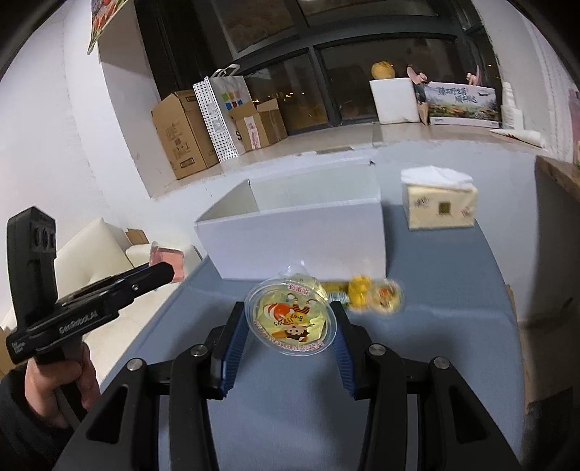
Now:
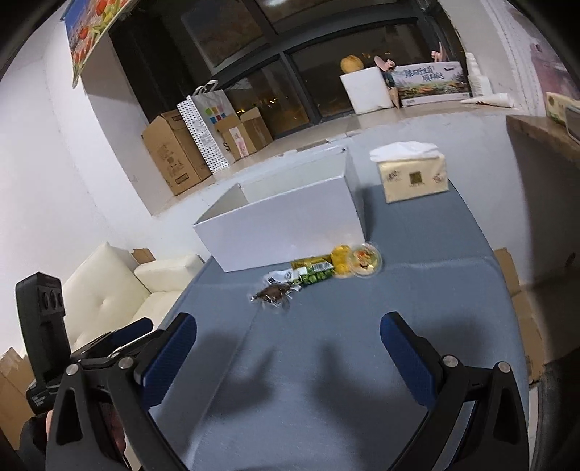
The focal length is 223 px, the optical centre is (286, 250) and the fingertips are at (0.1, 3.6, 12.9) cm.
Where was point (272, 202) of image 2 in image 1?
[289, 215]
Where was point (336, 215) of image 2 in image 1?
[358, 241]
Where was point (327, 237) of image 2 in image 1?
[343, 261]
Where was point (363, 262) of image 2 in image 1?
[384, 300]
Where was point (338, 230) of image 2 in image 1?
[357, 256]
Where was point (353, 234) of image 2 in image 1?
[373, 261]
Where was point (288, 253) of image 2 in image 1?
[295, 269]
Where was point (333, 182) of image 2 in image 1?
[365, 206]
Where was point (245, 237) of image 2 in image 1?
[250, 247]
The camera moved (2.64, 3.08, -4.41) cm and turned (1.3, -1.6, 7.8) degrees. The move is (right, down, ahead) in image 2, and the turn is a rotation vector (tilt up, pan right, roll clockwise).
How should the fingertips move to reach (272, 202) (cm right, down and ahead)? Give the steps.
Match in image 1: (289, 215)
Lens distortion: small
Without the rotation = (289, 215) rotated by (-1.3, 1.6, -7.8) degrees = (291, 220)
Parallax in x = 291 - 272 = 19 px
Pixels from centre = 291 - 286 = 5 px
Depth = (focal length · move right - pixels from centre · move ahead) / parallax = (223 · 2.64 - 5 · (-4.41)) / 19 = (588.72 - (-22.05)) / 19 = 610.77 / 19 = 32.1 cm
Right of the camera = (x - centre x) · depth / focal length = (272 - 286) · 32.1 / 223 = -2.0 cm
Down from the camera = (y - centre y) · depth / focal length = (202 - 250) · 32.1 / 223 = -6.9 cm
From the fingertips = (right, down, depth) - fingertips = (-2.0, -6.9, 32.1) - (0.1, 3.6, 12.9) = (-2.1, -10.5, 19.2) cm
Between the fingers? no
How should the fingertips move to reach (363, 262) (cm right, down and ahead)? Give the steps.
Match in image 1: (384, 300)
Lens distortion: too large to triangulate
Depth ≈ 27.4 cm
Right of the camera ≈ 9.9 cm
Down from the camera ≈ 1.5 cm
From the fingertips = (right, down, depth) - fingertips = (9.9, 1.5, 27.4) - (0.1, 3.6, 12.9) = (9.8, -2.1, 14.5) cm
Between the fingers? no
